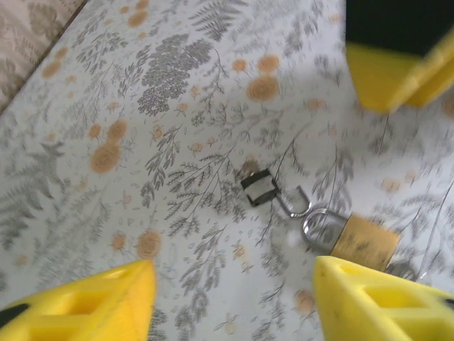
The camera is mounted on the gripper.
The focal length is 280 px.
Does the brass padlock at (x=364, y=244) lie closer than 6.6cm to the tips of the claw? Reply YES or NO.

NO

